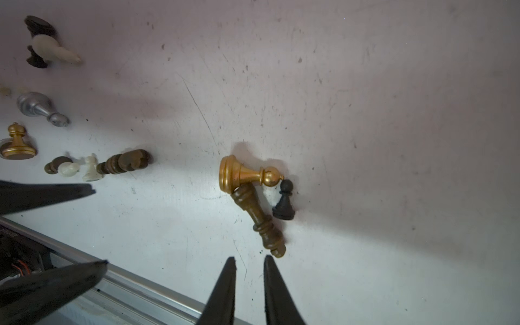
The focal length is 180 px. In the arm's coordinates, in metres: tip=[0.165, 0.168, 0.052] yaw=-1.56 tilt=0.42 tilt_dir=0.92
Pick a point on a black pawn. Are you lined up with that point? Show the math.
Black pawn: pixel (282, 211)
Going straight down, the gripper lands at: (270, 225)
Gap right in the picture ≈ 0.008 m
Gap up in the picture ≈ 0.012 m
Picture right, in the arm's axes = (cos(yaw), sin(yaw)) = (cos(-1.56), sin(-1.56)) = (0.011, -1.000)
Picture up, in the arm's axes = (-sin(yaw), cos(yaw)) = (1.000, 0.011)
Move = gap right * picture right + gap up * picture up = 0.008 * (0.011, -1.000) + 0.012 * (1.000, 0.011) = (0.012, -0.008) m
Target = tip + move = (0.165, 0.168) + (0.012, -0.008) = (0.177, 0.160) m
Distance to move = sqrt(0.012^2 + (-0.008)^2) = 0.014 m
Lined up (within 0.02 m)? 0.014 < 0.02, so yes
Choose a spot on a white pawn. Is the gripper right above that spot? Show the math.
White pawn: pixel (91, 176)
Going straight down, the gripper lands at: (270, 225)
Gap right in the picture ≈ -0.189 m
Gap up in the picture ≈ 0.015 m
Picture right, in the arm's axes = (cos(yaw), sin(yaw)) = (cos(-1.56), sin(-1.56)) = (0.011, -1.000)
Picture up, in the arm's axes = (-sin(yaw), cos(yaw)) = (1.000, 0.011)
Move = gap right * picture right + gap up * picture up = -0.189 * (0.011, -1.000) + 0.015 * (1.000, 0.011) = (0.013, 0.189) m
Target = tip + move = (0.165, 0.168) + (0.013, 0.189) = (0.178, 0.357) m
Distance to move = sqrt(0.013^2 + 0.189^2) = 0.189 m
Lined up (within 0.02 m)? 0.189 >= 0.02, so no
